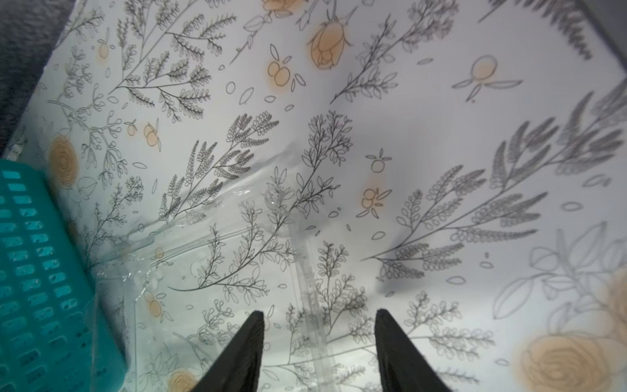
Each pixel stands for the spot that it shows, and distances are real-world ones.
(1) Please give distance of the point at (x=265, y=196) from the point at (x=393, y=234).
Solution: around 7.0 cm
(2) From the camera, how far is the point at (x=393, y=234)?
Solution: around 10.3 cm
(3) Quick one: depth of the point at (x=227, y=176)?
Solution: around 13.0 cm
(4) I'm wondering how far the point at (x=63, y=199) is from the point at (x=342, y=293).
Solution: around 24.7 cm
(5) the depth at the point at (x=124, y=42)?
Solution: around 14.6 cm
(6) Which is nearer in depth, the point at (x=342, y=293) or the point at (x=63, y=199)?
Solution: the point at (x=342, y=293)
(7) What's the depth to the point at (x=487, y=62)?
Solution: around 8.5 cm
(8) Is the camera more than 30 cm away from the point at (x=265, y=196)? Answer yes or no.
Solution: no
